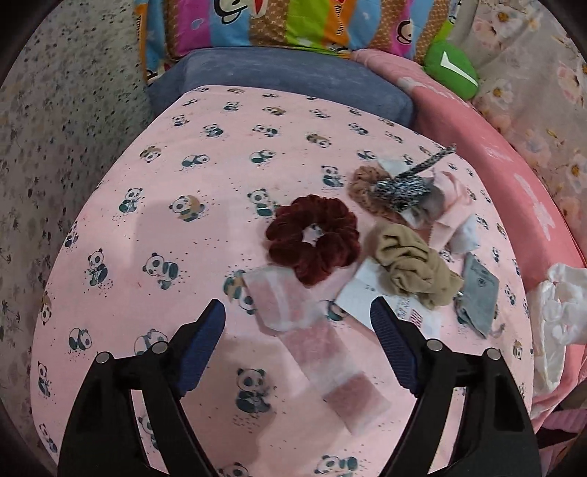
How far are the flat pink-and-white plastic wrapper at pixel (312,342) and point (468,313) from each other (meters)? I'd say 0.17 meters.
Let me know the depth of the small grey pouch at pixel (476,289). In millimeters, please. Depth: 208 millimeters.
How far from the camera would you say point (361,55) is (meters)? Roughly 0.70 meters from the viewpoint.
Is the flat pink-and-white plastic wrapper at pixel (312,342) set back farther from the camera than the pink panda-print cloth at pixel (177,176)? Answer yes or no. No.
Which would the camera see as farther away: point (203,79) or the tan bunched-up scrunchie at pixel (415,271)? Point (203,79) is further.
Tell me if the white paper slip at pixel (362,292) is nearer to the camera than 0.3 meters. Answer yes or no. Yes.
